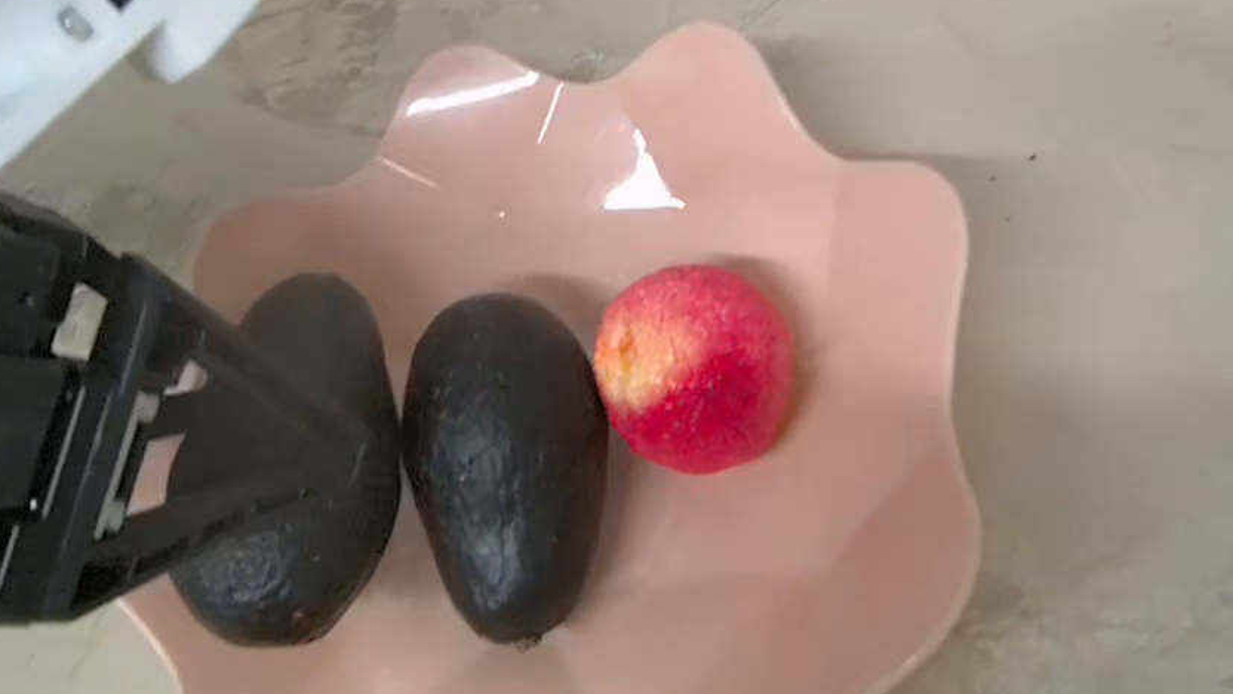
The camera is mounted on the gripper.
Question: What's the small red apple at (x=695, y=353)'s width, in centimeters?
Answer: Best guess: 5.8 centimeters.

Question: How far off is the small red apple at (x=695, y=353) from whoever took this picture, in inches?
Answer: Its depth is about 11.3 inches.

